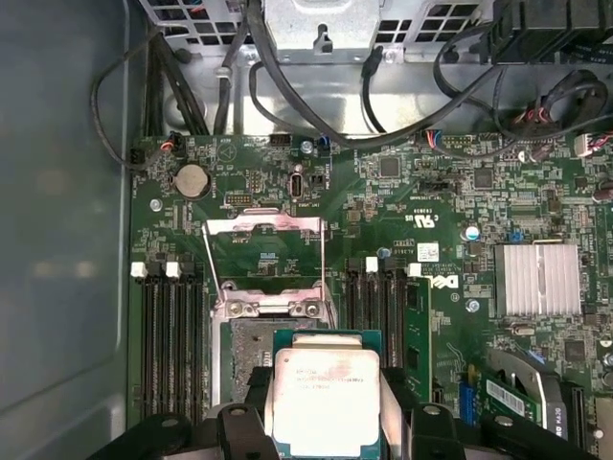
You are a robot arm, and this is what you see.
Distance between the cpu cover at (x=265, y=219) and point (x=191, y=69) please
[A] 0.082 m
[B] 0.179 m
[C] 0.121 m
C

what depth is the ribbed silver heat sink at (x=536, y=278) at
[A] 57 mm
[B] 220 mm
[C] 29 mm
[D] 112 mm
B

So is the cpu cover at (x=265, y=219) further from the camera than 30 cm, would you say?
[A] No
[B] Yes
A

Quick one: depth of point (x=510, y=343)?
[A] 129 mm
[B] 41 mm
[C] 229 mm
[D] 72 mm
C

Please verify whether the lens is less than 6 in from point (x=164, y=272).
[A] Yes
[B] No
B

